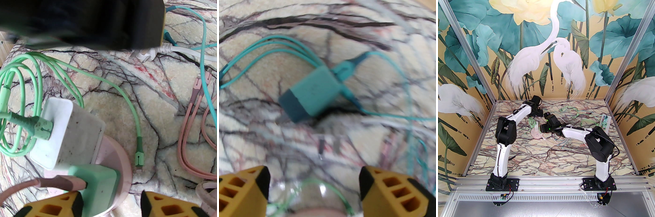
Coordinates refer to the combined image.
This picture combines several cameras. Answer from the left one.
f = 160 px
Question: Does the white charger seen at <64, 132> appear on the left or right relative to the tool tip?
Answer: My answer: left.

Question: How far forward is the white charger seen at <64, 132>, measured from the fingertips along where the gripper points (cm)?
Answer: Roughly 2.7 cm ahead of the tips.

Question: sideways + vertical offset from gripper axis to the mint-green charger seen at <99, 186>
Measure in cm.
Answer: Adjust 1.1 cm to the left and 0.7 cm down.

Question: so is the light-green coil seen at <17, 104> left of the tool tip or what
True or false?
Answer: True.

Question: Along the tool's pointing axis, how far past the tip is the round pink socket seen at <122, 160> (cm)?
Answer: I'd say 4.5 cm.

